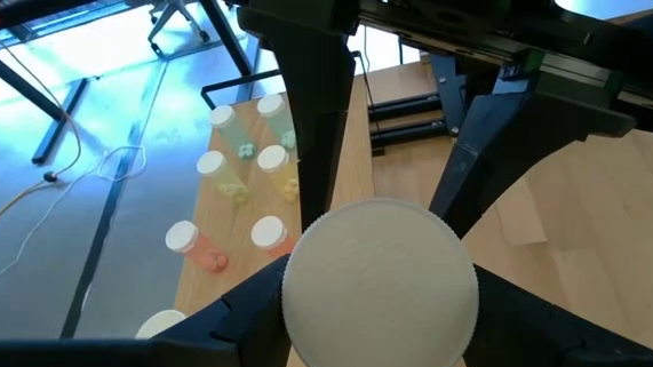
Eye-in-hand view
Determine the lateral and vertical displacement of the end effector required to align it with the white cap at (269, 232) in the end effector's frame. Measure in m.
The sideways and vertical offset from the gripper's axis to the white cap at (269, 232) is 0.069 metres to the left and 0.061 metres down.

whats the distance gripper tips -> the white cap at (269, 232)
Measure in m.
Distance from the claw tips to the white cap at (269, 232) is estimated at 0.196 metres.

